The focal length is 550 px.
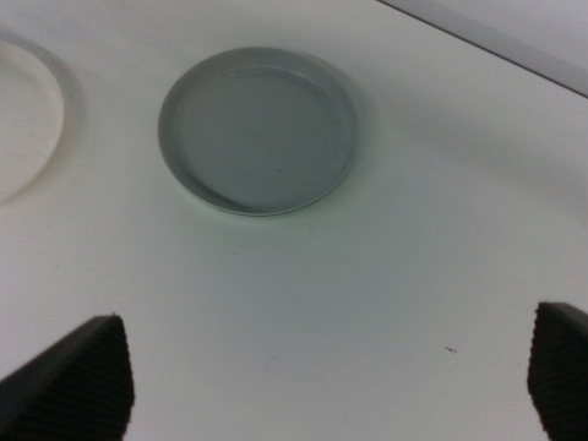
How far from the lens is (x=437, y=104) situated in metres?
0.546

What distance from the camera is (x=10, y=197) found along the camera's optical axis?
0.492 meters

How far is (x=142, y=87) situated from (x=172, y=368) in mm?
268

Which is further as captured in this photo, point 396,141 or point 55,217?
point 396,141

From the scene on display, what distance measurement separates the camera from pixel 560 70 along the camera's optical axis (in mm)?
625

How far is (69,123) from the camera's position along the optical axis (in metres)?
0.523

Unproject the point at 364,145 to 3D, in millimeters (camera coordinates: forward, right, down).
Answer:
(526, 67, -72)

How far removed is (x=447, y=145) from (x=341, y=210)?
126 millimetres

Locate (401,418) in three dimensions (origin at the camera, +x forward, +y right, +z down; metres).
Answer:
(0.431, 0.084, 0.154)

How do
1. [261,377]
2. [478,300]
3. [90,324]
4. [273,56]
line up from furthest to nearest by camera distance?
[273,56] → [478,300] → [261,377] → [90,324]

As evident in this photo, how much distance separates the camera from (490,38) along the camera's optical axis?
0.642 meters

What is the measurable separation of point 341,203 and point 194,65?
19.6cm

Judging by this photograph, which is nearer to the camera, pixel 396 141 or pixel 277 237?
pixel 277 237

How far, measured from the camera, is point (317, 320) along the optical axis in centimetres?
46.0

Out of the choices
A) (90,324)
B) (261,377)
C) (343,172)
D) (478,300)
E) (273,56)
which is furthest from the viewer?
(273,56)

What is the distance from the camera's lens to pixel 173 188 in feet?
1.646

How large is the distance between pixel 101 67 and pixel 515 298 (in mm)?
441

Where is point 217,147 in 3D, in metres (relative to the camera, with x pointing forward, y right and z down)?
(0.516, -0.071, -0.068)

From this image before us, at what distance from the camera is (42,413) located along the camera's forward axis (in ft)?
0.288

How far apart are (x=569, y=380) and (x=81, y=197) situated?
0.463 meters

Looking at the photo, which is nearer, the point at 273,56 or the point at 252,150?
the point at 252,150

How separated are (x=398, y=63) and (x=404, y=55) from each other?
1.2 cm

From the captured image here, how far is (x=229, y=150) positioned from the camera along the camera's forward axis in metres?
0.516
